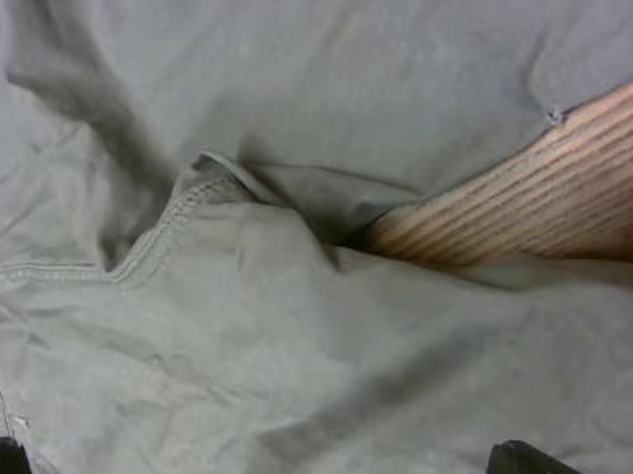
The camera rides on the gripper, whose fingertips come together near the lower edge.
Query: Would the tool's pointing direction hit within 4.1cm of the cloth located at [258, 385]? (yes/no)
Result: no
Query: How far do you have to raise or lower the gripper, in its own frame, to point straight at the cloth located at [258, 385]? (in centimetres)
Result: The gripper should go 9cm down.
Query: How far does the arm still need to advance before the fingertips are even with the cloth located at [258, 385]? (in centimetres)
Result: Still 15cm.
